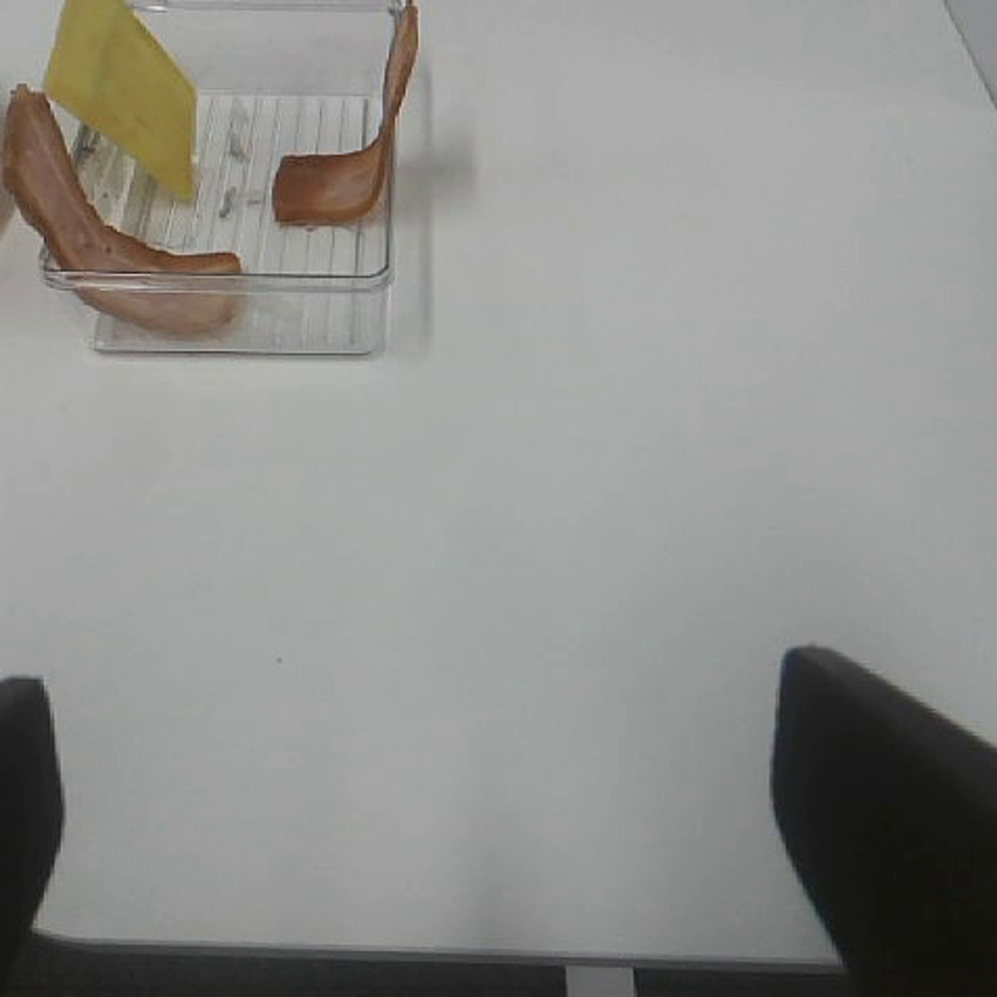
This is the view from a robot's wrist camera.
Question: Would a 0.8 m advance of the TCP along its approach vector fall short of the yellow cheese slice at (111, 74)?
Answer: No

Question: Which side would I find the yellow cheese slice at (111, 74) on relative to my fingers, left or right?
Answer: Left

